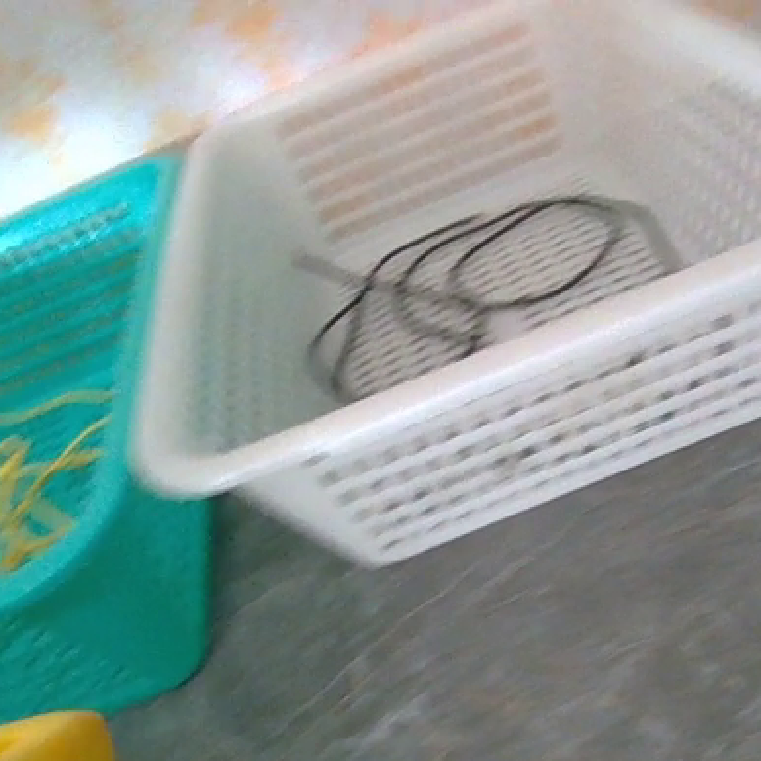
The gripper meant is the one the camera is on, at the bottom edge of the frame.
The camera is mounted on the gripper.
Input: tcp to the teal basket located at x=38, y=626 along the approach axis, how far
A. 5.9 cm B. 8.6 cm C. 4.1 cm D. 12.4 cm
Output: D.
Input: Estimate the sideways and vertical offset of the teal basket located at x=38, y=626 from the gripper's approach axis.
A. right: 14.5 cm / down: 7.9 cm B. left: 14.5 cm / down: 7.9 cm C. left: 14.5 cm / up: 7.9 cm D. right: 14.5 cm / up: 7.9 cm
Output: B.
